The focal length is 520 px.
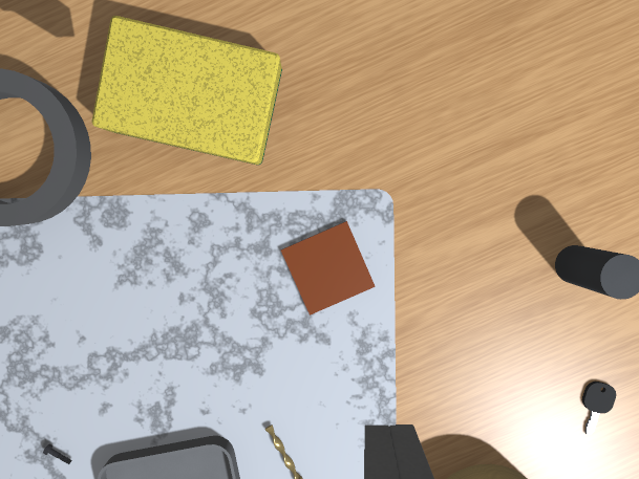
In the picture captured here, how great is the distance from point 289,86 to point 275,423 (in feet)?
0.829

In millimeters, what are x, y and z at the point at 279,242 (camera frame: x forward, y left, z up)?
(381, 30, -2)

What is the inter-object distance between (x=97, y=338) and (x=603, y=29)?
1.428 feet

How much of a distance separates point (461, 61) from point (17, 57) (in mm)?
318

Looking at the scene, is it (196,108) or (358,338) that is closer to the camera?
(196,108)

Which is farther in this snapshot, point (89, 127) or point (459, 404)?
point (459, 404)

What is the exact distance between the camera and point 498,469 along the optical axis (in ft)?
1.295

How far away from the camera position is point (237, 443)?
0.394 meters

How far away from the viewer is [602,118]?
38.0cm

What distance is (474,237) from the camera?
38.5 cm

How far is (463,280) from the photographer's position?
0.388m

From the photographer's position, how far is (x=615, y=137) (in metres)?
0.382

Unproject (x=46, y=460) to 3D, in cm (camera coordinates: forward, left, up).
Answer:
(39.1, 20.8, -16.9)

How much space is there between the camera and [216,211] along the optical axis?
378mm

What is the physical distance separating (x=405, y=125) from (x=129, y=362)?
0.270 meters

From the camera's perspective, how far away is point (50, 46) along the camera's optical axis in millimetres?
365

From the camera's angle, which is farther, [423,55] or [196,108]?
[423,55]
